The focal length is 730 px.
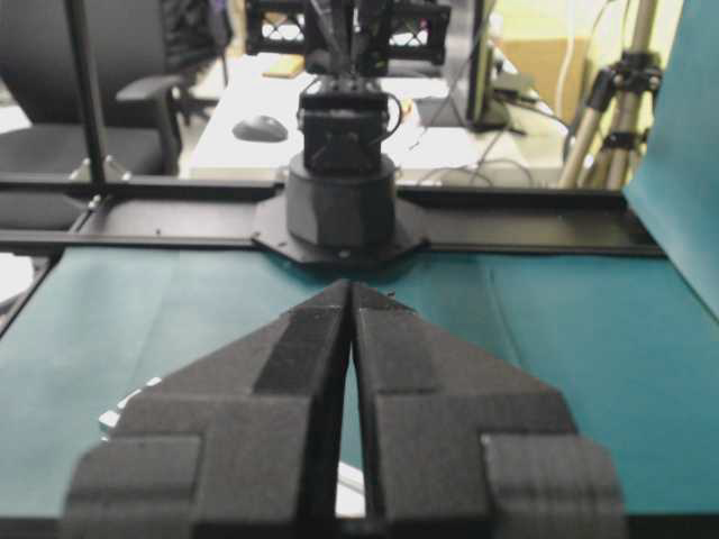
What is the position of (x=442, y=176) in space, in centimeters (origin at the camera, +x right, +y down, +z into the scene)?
(14.0, -16.6, 117.1)

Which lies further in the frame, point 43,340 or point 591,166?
point 591,166

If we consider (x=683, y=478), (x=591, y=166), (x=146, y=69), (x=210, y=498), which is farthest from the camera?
(x=146, y=69)

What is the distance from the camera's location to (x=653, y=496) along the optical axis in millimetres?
513

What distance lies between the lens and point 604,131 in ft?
3.74

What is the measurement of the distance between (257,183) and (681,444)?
58.0 centimetres

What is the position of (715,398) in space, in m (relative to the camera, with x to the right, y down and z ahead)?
(0.300, 0.098, 0.607)

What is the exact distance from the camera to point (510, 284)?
76.1 cm

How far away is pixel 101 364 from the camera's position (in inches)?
24.84

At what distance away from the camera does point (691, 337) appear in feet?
2.24

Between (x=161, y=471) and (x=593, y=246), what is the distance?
31.81 inches

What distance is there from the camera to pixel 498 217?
898 millimetres

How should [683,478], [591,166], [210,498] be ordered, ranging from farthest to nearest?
[591,166] → [683,478] → [210,498]

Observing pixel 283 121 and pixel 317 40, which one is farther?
pixel 283 121

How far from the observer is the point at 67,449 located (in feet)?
1.77

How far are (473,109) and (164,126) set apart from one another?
765 millimetres

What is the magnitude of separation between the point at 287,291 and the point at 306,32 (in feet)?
0.84

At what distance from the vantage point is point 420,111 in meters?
1.44

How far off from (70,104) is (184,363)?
1.48 metres

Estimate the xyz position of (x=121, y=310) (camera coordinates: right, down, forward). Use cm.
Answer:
(-22.4, 2.9, 70.3)

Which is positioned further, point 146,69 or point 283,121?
point 146,69

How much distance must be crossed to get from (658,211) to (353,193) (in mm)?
365

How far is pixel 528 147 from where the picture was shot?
127.5 cm
